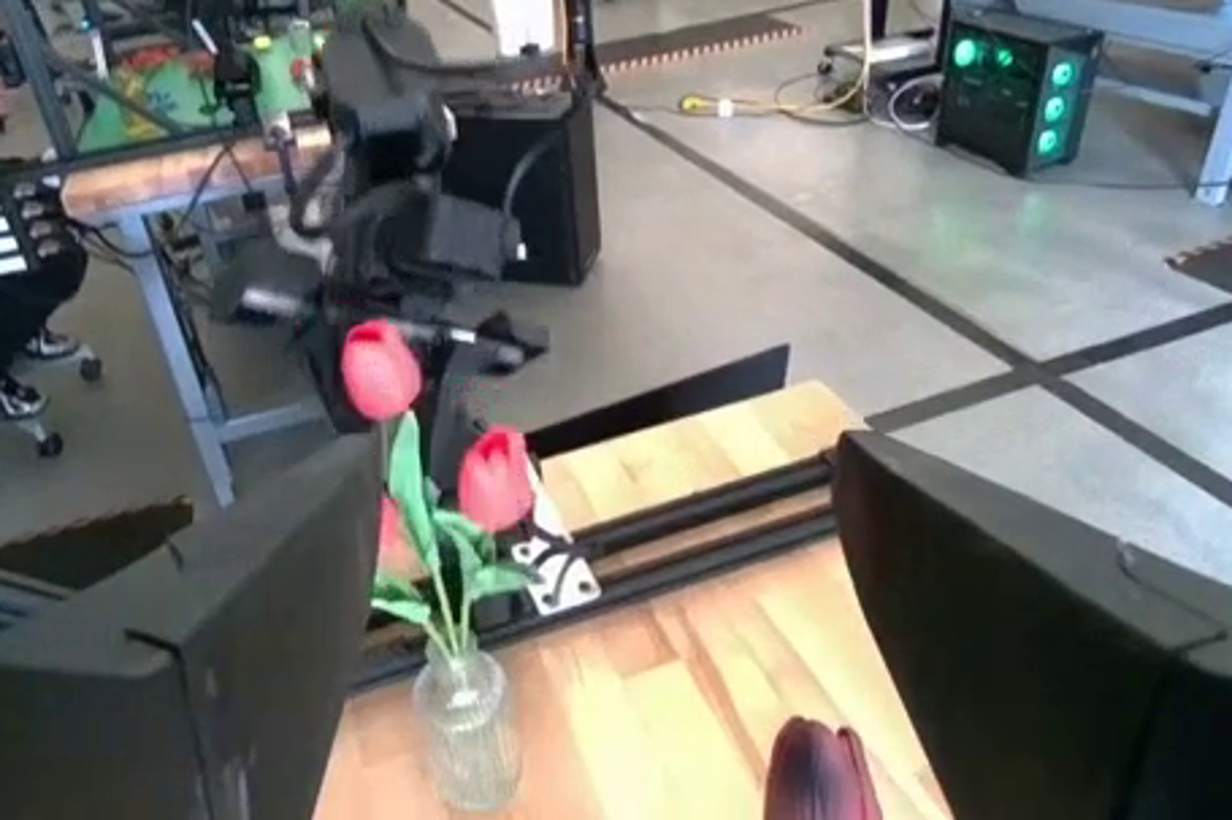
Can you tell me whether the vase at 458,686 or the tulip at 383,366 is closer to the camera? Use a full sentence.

When the vase at 458,686 and the tulip at 383,366 are compared by distance to the camera, the closer is the tulip.

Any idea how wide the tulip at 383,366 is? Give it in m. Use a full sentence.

Side to side, the width of the tulip at 383,366 is about 0.038 m.

